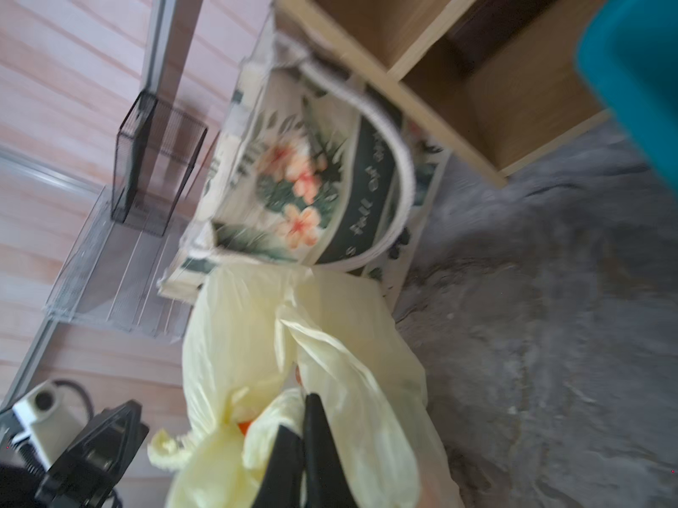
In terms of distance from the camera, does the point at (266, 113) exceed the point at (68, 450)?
No.
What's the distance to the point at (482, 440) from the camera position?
Approximately 253 mm.
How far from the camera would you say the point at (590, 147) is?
Approximately 262 mm.
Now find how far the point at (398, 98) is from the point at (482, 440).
Approximately 263 mm.
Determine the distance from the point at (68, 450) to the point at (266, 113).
Approximately 393 mm.
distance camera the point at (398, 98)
Approximately 218 mm.
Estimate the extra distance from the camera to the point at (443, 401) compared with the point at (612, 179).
Approximately 41 mm.
